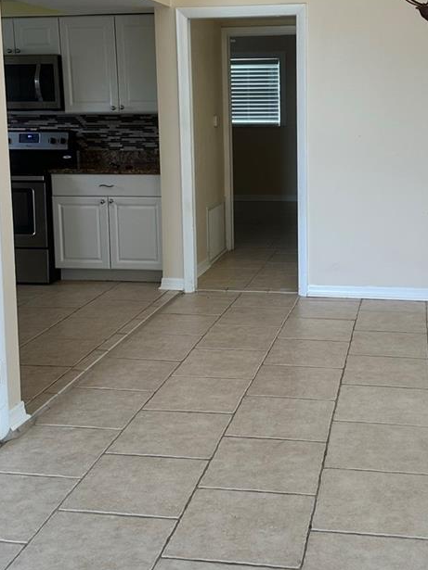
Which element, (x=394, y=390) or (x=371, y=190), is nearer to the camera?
(x=394, y=390)

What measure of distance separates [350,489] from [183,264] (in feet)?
9.49

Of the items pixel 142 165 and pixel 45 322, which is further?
pixel 142 165

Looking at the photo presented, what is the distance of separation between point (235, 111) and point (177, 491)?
696 cm

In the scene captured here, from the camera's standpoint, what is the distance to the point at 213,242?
6.06 m

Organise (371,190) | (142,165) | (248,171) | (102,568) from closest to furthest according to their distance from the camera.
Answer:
(102,568)
(371,190)
(142,165)
(248,171)

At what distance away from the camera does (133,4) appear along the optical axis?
460 centimetres

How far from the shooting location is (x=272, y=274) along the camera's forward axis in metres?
5.70

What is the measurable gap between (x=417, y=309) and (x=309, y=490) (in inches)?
91.1

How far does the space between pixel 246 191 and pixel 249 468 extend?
6821 mm

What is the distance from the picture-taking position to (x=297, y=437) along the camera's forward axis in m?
3.03

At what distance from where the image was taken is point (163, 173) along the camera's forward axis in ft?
16.9

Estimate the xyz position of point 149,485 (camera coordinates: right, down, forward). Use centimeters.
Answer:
(-22, 70, 274)

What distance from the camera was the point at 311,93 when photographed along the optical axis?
184 inches

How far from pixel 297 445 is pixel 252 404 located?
0.44 m

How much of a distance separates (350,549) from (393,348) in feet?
5.98

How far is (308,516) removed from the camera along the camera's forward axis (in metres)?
2.49

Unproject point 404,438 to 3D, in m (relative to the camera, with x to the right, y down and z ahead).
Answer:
(0.77, 0.61, 2.98)

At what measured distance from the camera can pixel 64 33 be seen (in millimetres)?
5355

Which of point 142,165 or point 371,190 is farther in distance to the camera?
point 142,165

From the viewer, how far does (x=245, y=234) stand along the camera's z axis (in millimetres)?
7381

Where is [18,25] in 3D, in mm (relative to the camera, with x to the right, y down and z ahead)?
(-1455, -1934, 5414)

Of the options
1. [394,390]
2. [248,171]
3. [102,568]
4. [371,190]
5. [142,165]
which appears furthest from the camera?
[248,171]
